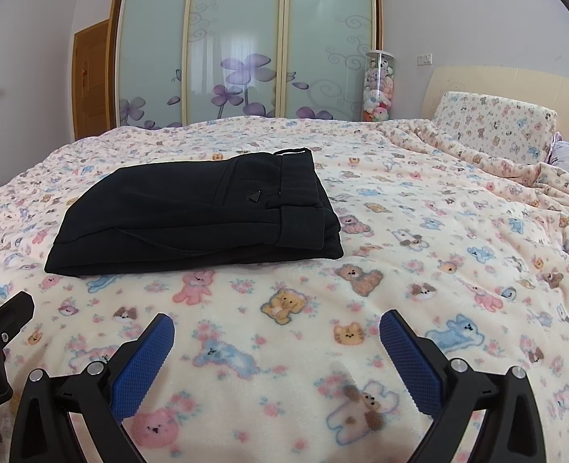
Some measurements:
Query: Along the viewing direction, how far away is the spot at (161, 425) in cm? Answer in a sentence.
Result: The camera depth at the spot at (161, 425) is 8.0 centimetres.
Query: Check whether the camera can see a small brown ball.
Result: no
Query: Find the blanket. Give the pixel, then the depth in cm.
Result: (439, 230), 28.3 centimetres
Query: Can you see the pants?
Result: yes
